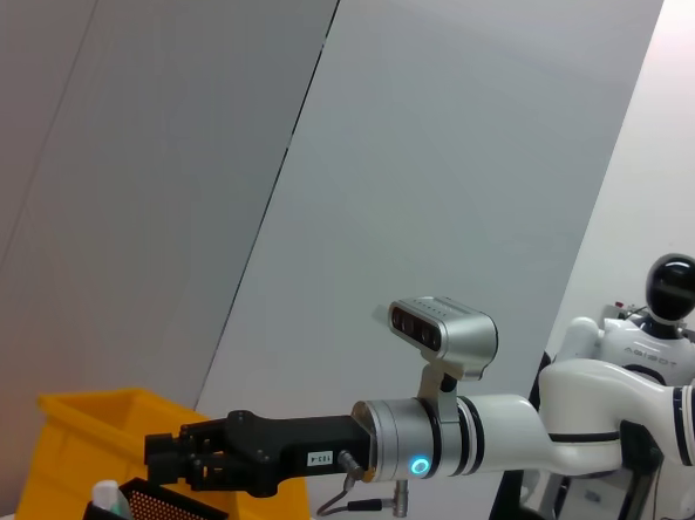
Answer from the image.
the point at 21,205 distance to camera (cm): 56.6
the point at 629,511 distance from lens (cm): 233.6
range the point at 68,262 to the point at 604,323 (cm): 202.1
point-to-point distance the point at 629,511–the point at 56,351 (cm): 217.5
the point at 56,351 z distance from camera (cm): 65.6
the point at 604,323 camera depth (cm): 233.3
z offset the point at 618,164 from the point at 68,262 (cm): 183.1
